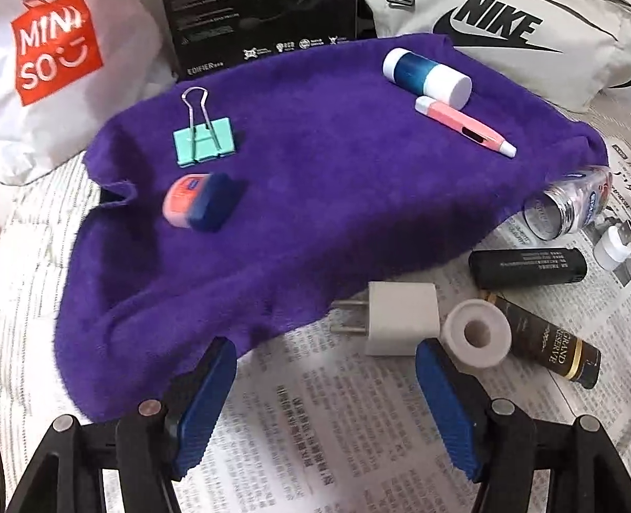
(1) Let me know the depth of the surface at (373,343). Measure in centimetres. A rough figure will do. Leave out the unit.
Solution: 12
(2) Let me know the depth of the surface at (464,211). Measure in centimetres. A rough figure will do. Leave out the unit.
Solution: 14
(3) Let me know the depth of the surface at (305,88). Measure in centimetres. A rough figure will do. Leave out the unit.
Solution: 26
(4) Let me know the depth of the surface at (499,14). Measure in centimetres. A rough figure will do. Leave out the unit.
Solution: 23
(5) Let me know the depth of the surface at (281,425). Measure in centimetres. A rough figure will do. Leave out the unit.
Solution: 12
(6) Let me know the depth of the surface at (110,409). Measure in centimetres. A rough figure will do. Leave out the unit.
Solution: 10
